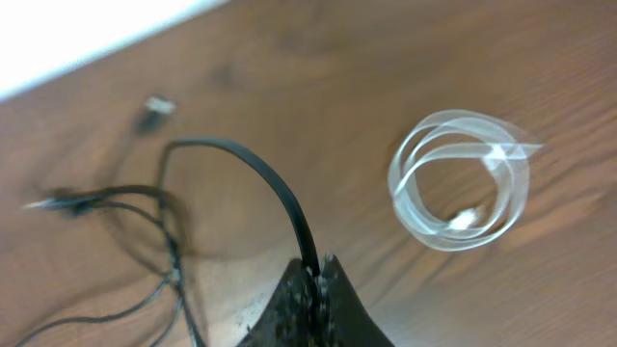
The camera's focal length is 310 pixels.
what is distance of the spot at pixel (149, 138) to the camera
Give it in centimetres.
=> 32.5
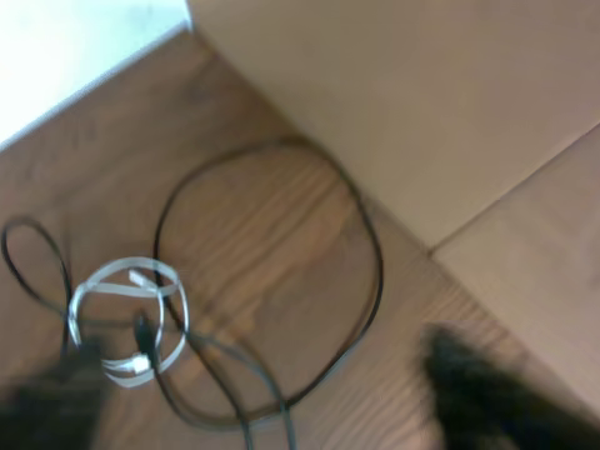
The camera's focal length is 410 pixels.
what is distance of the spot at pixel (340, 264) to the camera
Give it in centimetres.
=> 42.3
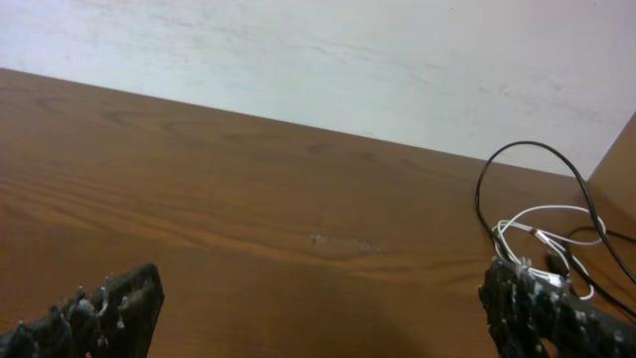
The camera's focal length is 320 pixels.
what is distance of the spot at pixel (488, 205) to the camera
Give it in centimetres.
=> 48.4
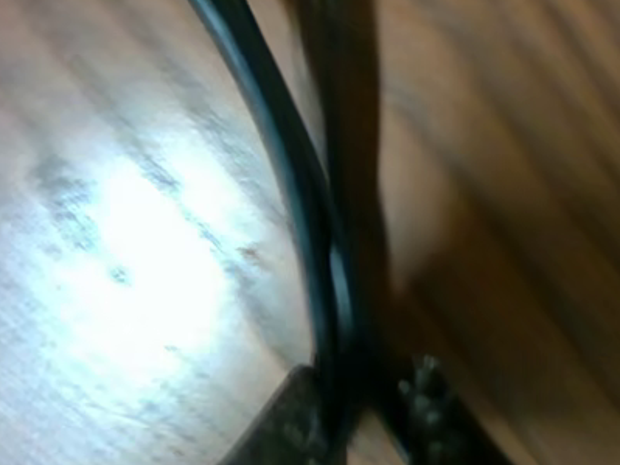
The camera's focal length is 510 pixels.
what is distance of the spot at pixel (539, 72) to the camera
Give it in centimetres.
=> 7.4
